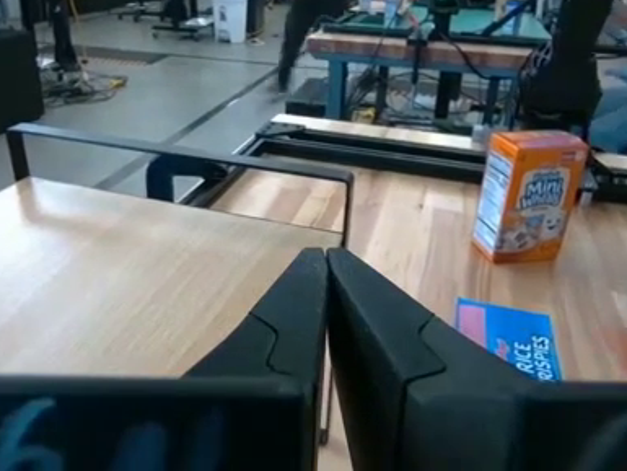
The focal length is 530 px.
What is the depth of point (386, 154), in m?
0.742
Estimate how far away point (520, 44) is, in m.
1.674
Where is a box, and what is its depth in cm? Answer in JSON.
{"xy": [536, 158], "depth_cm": 47.3}
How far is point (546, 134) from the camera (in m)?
0.491
